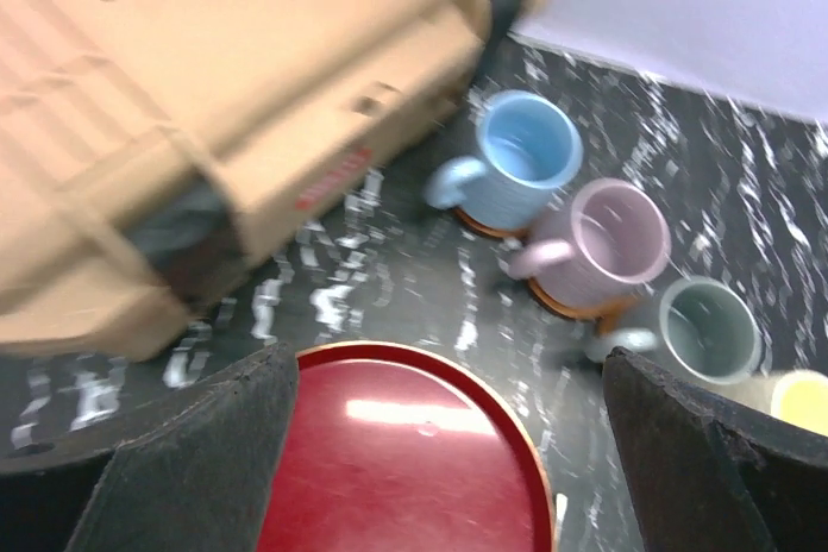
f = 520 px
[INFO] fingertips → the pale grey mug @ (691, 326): 38.9 cm
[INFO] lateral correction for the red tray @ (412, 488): left: 3.4 cm
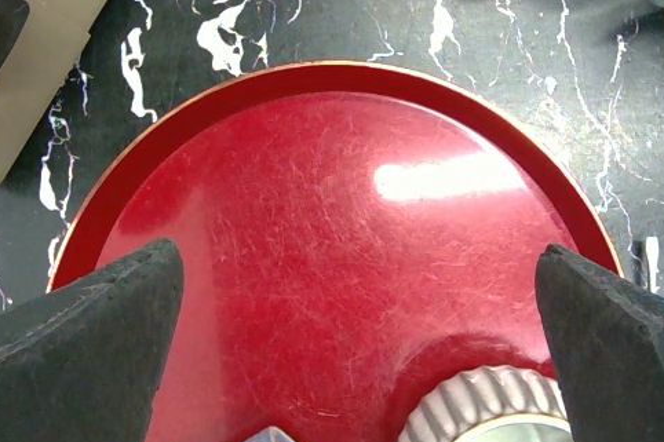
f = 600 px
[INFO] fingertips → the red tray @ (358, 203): 17.7 cm
